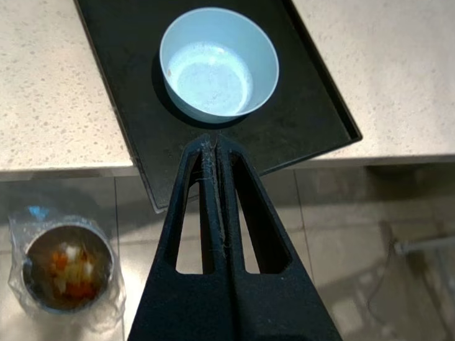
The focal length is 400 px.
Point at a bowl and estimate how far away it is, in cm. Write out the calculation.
Pixel: (218, 55)
Opposite edges: (200, 8), (236, 117)
Span in pixels = √((236 - 200)² + (117 - 8)²) = 115 px
Physical span ≈ 11.8 cm
Depth = focal length · physical span / span in pixels = 400 · 11.8 / 115 = 41.0 cm
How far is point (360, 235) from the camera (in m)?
1.33
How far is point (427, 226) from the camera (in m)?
1.40
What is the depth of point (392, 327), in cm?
126.5
